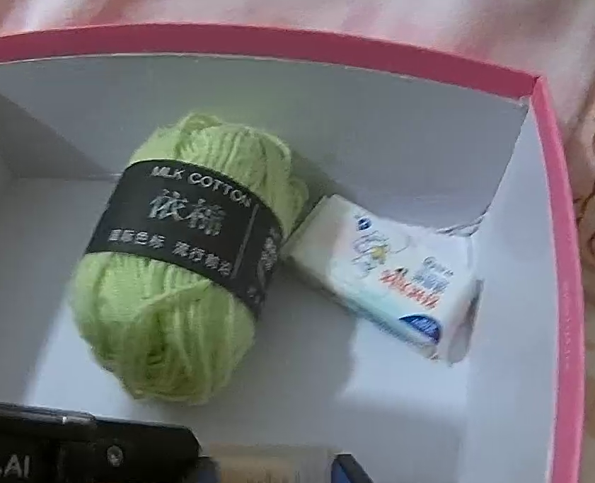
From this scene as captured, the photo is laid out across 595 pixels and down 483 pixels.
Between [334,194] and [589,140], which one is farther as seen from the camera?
[334,194]

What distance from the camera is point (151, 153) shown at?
0.20m

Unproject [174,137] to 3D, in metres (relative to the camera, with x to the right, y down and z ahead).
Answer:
(-0.048, -0.042, 0.203)

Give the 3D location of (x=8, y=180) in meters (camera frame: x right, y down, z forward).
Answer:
(-0.174, -0.044, 0.287)

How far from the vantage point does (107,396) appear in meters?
0.22

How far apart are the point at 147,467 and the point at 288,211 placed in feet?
0.42

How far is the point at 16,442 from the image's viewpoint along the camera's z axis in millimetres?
80

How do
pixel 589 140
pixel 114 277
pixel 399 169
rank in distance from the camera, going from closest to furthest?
pixel 114 277 < pixel 589 140 < pixel 399 169

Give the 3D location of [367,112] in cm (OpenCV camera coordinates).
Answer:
(2.8, -5.3, 21.0)

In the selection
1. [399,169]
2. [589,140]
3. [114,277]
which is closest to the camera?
[114,277]

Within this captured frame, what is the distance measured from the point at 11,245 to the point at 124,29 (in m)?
0.14

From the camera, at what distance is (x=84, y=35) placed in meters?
0.20

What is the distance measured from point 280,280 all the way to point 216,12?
0.433 feet

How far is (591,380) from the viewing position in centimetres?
21.3

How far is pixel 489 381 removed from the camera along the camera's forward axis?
0.592 ft

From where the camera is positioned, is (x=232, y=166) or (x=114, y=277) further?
(x=232, y=166)

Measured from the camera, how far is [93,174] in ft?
0.93

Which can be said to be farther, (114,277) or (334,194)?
(334,194)

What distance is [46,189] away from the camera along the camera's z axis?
0.942 ft

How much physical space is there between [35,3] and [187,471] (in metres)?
0.25

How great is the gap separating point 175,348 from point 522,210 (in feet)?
0.44

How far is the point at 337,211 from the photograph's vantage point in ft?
0.79

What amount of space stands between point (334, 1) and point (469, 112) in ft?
0.25
